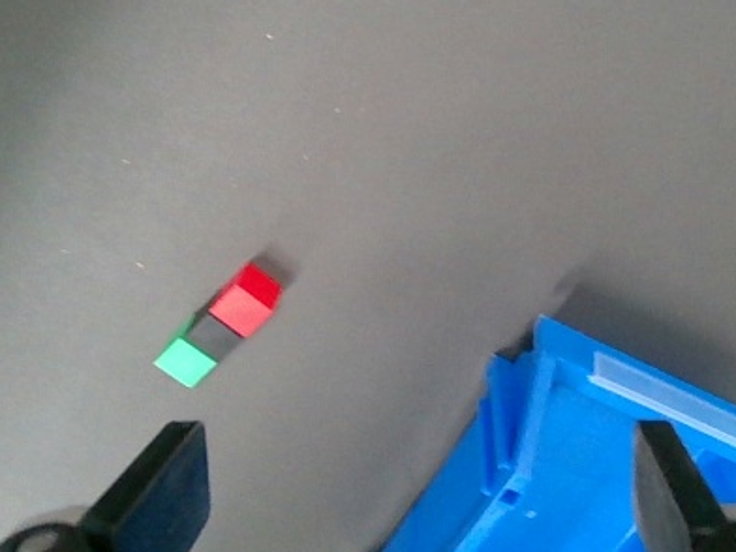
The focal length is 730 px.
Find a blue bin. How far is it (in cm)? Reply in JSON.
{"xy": [517, 545], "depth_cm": 71.9}
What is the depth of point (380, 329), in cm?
61.2
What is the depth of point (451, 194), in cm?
56.5
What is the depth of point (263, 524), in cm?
69.4
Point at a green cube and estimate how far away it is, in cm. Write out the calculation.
Location: (179, 361)
Opposite edges: (166, 349), (204, 377)
Size in pixels = sqrt((204 - 166)^2 + (377 - 349)^2) = 47 px
Real size ≈ 3.7 cm
Distance from the camera = focal length * real size / size in pixels = 730 * 3.7 / 47 = 57.5 cm
